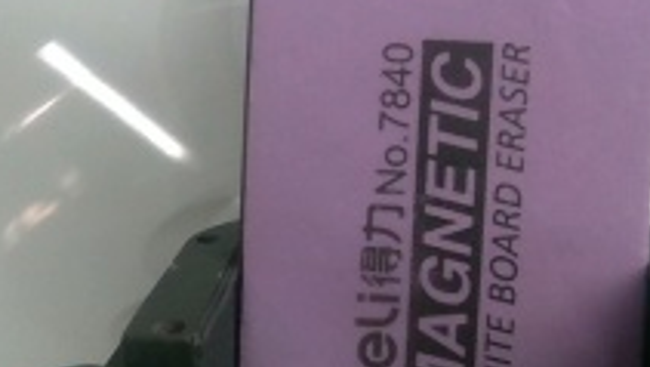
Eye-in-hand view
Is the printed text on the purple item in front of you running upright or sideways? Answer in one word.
Sideways

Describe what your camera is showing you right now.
A purple magnetic whiteboard eraser with dark printed lettering fills much of the right side of the view. Behind it to the left is a pale, shiny surface with bright light reflections. A dark angular part pokes in at the lower left, next to the purple item.

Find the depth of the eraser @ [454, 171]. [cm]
8

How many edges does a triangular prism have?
Nine edges

